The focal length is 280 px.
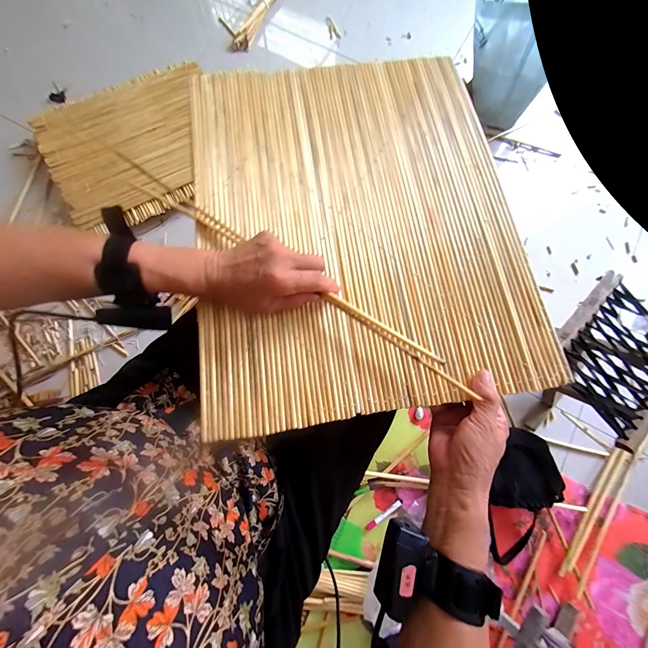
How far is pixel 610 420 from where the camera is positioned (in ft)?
1.744

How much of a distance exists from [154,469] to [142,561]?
0.056 m

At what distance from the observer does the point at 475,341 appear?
32.4cm

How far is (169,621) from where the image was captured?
164mm

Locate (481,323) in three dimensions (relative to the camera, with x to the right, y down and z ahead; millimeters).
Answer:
(187, 0, 331)

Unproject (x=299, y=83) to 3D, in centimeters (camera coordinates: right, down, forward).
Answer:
(-3.8, -37.0, 43.0)

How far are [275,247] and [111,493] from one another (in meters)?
0.237

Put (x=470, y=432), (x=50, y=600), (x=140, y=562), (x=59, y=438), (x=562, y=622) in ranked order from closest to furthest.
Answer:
(x=50, y=600)
(x=140, y=562)
(x=59, y=438)
(x=470, y=432)
(x=562, y=622)

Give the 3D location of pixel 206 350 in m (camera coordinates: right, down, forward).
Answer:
(-0.138, 0.031, 0.328)

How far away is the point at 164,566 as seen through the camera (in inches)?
6.86

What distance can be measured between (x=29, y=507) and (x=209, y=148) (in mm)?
429

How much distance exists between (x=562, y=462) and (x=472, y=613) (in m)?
0.750

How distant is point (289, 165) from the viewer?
0.397 metres

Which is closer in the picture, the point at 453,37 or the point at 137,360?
the point at 137,360

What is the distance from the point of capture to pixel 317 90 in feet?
1.409

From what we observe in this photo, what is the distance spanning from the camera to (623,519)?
2.317ft

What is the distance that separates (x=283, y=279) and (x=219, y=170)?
223 millimetres

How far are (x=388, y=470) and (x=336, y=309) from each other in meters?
0.562

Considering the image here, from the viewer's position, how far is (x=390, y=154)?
39.9 cm

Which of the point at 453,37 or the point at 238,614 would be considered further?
the point at 453,37

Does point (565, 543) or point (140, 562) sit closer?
point (140, 562)

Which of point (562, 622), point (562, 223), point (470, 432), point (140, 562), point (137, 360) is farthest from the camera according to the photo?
point (562, 223)

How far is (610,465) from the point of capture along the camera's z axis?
73.3 centimetres
